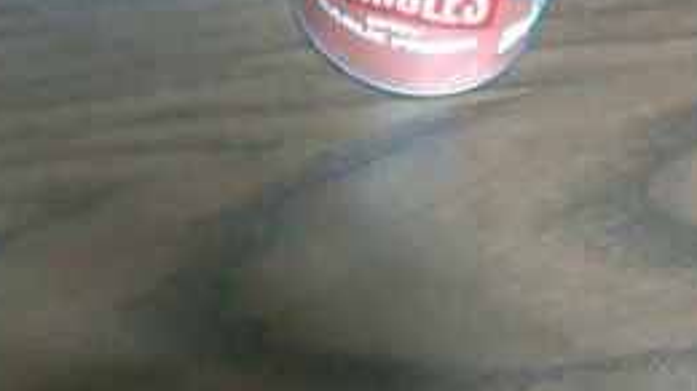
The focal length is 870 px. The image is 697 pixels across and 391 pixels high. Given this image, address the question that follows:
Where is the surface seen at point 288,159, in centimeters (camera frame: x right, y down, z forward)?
(-1.5, -0.9, 21.8)

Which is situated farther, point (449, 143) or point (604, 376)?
point (449, 143)

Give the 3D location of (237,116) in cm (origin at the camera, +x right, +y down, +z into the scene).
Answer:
(-2.7, -2.0, 22.2)

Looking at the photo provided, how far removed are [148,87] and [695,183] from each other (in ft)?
0.467

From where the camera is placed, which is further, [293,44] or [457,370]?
[293,44]

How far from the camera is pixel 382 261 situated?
0.209 m

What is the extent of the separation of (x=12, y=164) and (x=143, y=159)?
3.1 cm

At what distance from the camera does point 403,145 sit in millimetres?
221

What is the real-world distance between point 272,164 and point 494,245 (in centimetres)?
5.8

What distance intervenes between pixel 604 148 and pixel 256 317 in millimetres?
99

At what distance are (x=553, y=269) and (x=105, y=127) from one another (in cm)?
11.5

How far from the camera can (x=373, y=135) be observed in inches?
8.73

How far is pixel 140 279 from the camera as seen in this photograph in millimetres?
204

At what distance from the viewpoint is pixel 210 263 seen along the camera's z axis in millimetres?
206

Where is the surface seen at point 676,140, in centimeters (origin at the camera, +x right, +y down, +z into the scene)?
(8.7, -1.5, 22.7)

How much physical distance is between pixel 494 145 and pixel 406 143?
2.3cm

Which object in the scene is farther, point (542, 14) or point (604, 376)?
point (542, 14)

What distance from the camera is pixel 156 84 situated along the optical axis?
0.224 meters

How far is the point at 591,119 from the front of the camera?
0.228 m

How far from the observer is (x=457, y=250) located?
0.693ft

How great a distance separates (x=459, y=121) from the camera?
0.225 m
